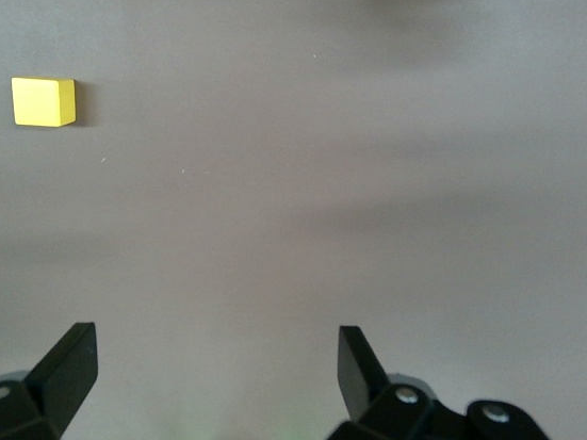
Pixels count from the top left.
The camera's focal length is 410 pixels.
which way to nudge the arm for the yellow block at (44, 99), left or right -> left
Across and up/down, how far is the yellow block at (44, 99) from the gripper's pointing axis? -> left: 8.1 in / up: 4.7 in
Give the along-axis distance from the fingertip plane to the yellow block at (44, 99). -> ~11.6 in
